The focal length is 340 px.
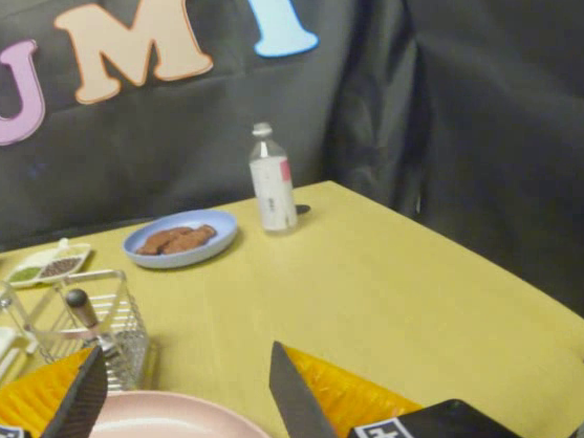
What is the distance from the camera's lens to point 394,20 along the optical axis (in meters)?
0.82

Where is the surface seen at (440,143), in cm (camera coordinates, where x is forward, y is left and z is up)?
(91.6, -44.8, 24.2)

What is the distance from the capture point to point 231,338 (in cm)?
34.6

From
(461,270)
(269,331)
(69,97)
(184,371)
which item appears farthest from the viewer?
(69,97)

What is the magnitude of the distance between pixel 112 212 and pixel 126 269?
1.285ft

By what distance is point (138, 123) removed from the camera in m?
0.77

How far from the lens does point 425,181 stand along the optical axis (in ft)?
3.30

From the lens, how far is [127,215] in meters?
0.84

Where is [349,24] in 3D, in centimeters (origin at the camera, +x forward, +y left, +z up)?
(78.4, -20.0, 58.6)

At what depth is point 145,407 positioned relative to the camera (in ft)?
0.70

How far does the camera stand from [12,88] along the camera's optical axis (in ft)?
2.04

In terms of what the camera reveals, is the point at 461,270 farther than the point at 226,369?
Yes

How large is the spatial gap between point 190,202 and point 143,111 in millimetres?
298

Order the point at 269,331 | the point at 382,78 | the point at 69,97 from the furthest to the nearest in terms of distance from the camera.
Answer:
1. the point at 382,78
2. the point at 69,97
3. the point at 269,331

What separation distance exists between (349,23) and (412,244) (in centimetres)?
69.5

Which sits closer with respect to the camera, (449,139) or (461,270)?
(461,270)

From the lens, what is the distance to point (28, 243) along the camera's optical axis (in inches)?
30.13

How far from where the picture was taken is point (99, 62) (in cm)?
68.3

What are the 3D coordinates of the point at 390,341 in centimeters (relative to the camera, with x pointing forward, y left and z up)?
(32.0, -10.7, -13.7)

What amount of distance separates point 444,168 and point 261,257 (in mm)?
692

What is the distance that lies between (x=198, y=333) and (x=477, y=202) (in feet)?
2.70

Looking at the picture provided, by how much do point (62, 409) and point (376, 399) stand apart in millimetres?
103
